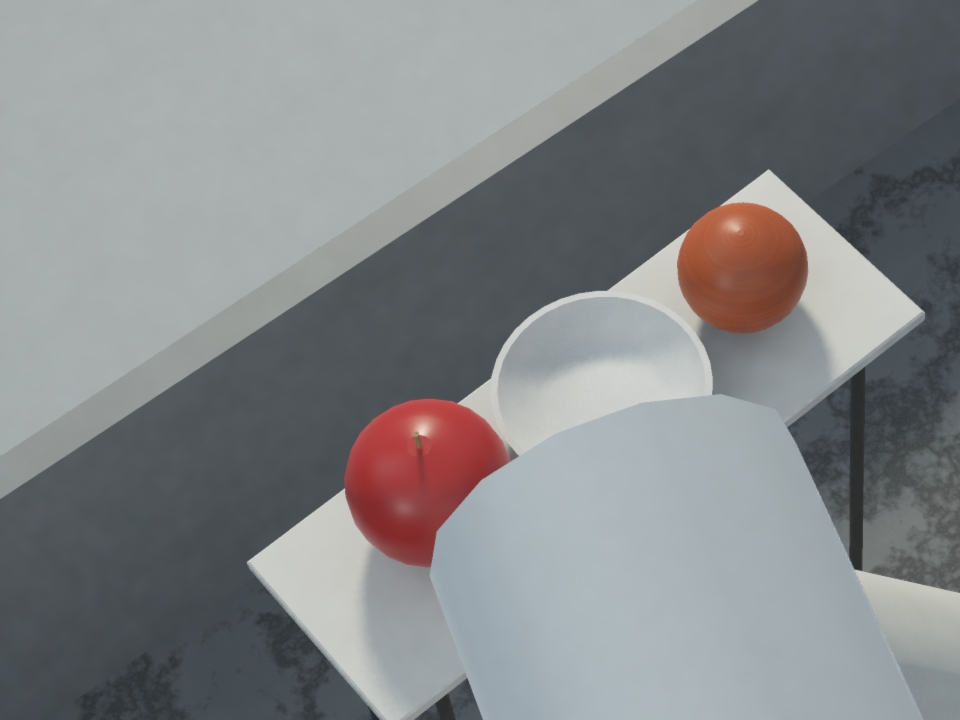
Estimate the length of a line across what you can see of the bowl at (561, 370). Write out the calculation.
Actual span: about 9.1 cm
Opposite edges: (490, 393), (691, 329)
Span in the image = sqrt((691 - 490)^2 + (393 - 329)^2) = 211 px
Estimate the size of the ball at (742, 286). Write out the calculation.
Actual span: about 5.6 cm
Opposite edges: (742, 202), (742, 333)
Span in the image = 333 - 202 = 131 px
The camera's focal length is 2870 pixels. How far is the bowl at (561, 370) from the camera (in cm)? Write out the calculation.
Depth = focal length * actual span / span in the image = 2870 * 9.1 / 211 = 123.8 cm
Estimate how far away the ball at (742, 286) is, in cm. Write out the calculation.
Depth = focal length * actual span / span in the image = 2870 * 5.6 / 131 = 122.7 cm
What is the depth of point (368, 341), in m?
1.463
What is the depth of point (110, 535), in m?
1.444
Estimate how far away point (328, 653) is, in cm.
120.4
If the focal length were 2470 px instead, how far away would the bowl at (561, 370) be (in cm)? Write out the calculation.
Depth = focal length * actual span / span in the image = 2470 * 9.1 / 211 = 106.5 cm
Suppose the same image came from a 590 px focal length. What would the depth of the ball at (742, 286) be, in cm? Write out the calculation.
Depth = focal length * actual span / span in the image = 590 * 5.6 / 131 = 25.2 cm
